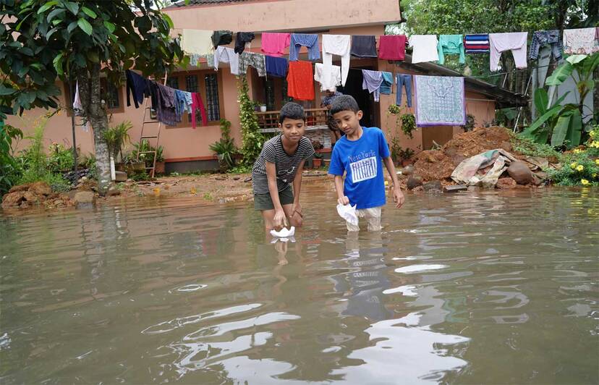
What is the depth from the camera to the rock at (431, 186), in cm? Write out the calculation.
Opposite edges: (422, 186), (442, 185)
Actual size across the view ≈ 36.5 cm
Size in the image = √((442 - 422)² + (186 - 185)²) = 20 px
Focal length ≈ 530 px
Depth = focal length × actual size / size in the image = 530 × 36.5 / 20 = 967.2 cm
